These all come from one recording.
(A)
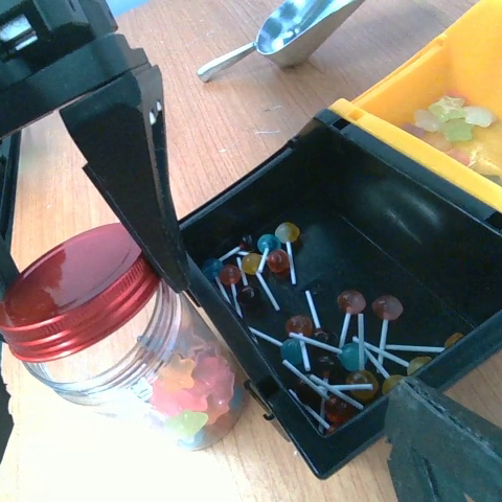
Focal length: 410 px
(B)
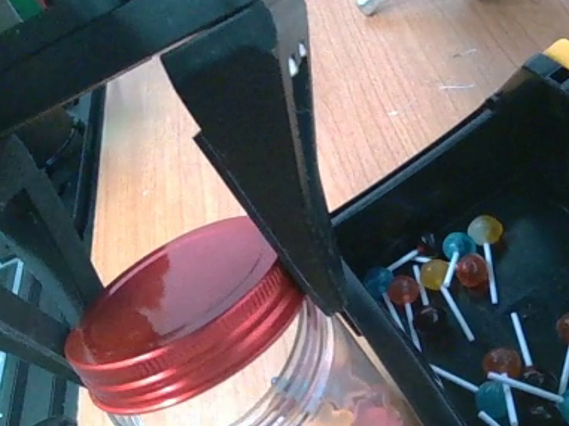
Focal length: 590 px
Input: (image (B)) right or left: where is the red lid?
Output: left
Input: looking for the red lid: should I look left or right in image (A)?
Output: left
